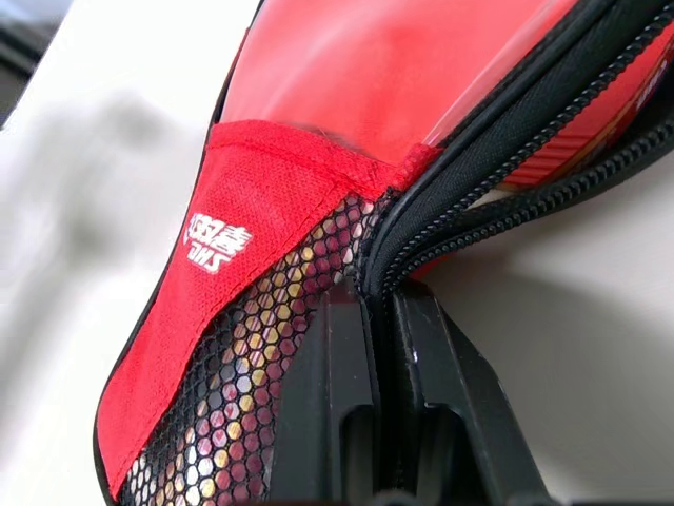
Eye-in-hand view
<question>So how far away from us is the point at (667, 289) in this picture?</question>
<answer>0.083 m.</answer>
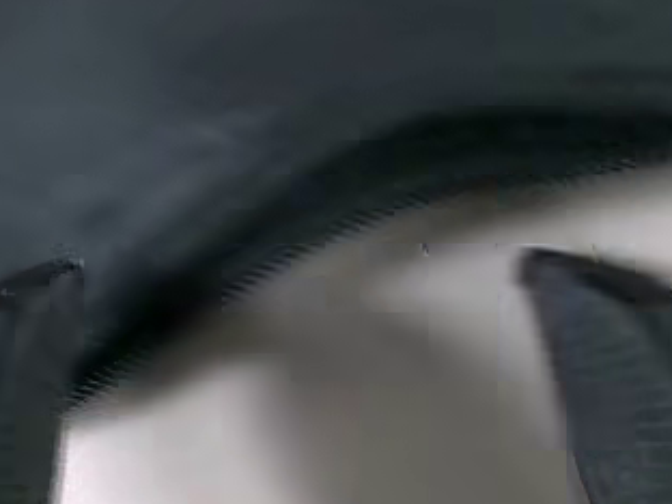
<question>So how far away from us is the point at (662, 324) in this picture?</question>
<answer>0.083 m.</answer>
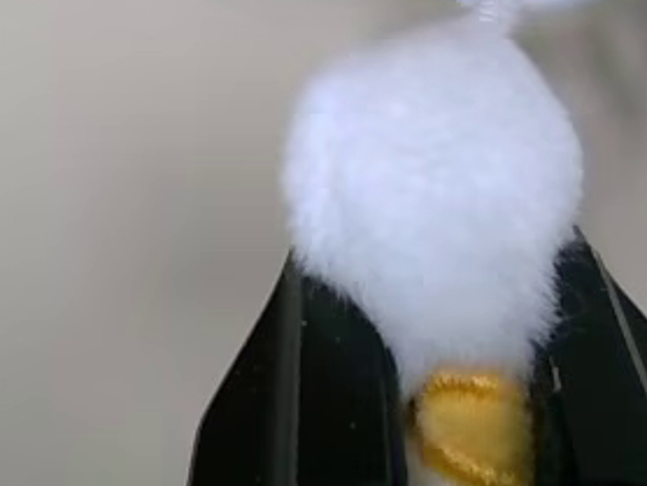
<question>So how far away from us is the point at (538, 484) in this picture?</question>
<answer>0.069 m.</answer>
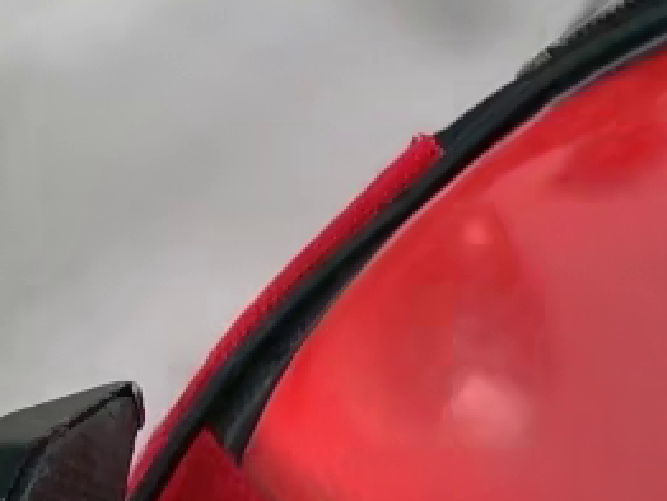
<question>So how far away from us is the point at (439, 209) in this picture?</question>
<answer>0.127 m.</answer>
